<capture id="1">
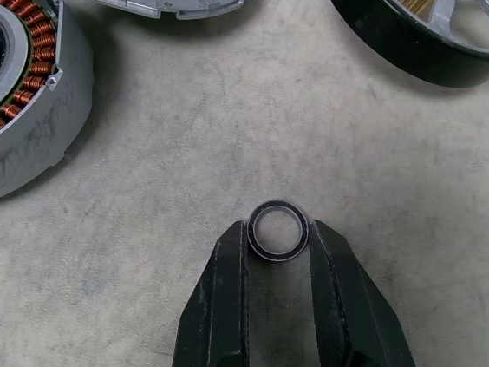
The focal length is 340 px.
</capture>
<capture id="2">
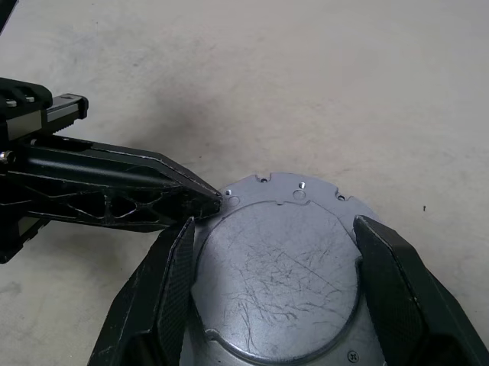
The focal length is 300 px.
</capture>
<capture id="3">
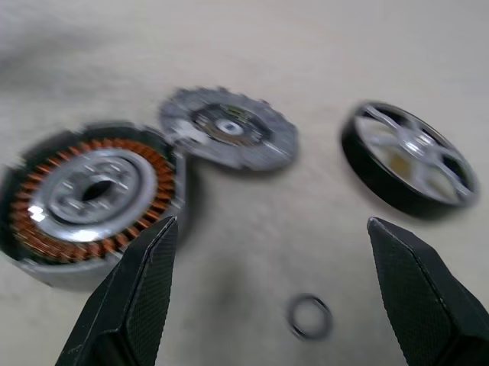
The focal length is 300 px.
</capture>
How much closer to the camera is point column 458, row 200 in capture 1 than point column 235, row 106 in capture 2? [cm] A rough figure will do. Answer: 7
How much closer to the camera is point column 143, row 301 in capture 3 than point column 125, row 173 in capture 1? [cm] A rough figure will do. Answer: 4
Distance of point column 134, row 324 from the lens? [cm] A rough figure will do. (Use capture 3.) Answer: 6
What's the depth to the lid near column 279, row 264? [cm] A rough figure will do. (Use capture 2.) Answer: 10
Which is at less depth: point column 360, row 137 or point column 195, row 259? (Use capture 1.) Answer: point column 195, row 259
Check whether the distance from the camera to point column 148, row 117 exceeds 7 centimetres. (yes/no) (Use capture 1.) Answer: yes
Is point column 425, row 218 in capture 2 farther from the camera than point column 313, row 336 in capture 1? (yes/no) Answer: yes
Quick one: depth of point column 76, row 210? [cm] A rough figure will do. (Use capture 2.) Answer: 10
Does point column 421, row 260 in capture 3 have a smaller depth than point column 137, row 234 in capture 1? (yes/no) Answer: yes
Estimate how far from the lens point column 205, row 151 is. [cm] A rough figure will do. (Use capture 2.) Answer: 17
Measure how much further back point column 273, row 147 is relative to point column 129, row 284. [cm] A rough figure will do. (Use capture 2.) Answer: 9
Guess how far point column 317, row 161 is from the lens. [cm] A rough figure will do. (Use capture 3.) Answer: 20
